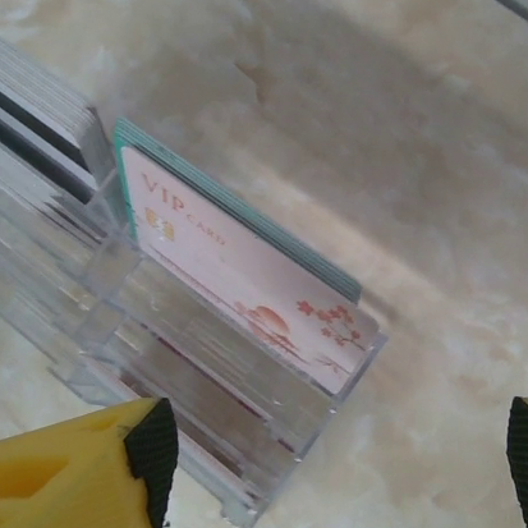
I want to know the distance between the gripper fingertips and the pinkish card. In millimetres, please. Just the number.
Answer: 61
